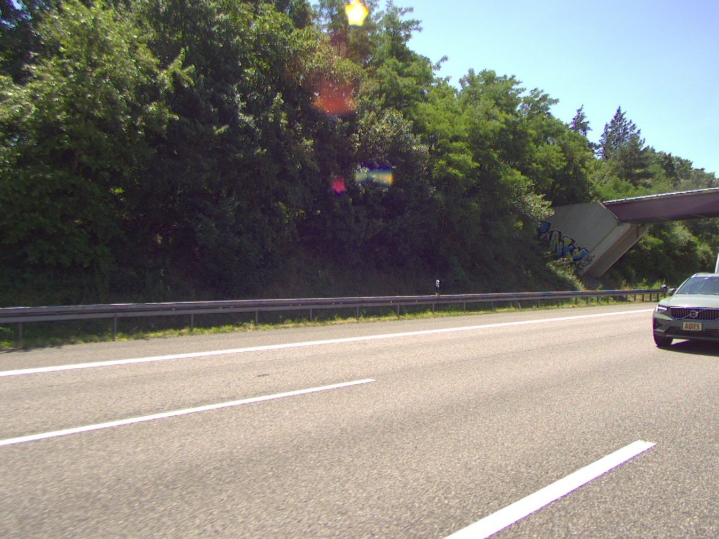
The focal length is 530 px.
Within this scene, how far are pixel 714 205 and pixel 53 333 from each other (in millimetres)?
36331

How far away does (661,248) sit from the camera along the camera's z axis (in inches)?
1843

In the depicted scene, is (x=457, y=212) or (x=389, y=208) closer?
(x=389, y=208)

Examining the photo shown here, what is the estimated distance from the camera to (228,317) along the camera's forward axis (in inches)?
665

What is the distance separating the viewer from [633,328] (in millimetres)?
14971

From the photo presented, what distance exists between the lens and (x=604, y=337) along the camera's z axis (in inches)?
512

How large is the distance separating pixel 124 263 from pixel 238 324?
187 inches

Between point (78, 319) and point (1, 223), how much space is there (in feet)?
11.6

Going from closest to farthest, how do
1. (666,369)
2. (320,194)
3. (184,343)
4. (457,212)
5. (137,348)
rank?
(666,369) < (137,348) < (184,343) < (320,194) < (457,212)

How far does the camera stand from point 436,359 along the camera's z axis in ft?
30.8

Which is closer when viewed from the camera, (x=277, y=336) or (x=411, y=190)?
(x=277, y=336)

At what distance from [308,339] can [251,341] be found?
128cm

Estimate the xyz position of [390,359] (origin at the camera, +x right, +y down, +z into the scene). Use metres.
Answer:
(0.55, 1.53, 9.34)

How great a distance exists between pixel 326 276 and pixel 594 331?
1112 cm

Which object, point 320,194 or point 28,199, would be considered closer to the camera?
point 28,199

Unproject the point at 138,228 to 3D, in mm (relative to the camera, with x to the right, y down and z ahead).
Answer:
(-8388, -1485, 19813)

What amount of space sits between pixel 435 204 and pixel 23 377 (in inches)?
869

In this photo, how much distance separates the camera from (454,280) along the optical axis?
26572 millimetres

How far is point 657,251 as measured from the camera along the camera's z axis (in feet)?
157

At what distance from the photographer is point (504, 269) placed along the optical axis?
33.3 metres

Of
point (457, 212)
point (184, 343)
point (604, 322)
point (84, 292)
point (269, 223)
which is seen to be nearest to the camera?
point (184, 343)

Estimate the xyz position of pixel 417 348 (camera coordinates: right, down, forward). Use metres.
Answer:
(1.17, 1.53, 10.74)

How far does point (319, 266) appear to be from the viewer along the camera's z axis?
76.3ft
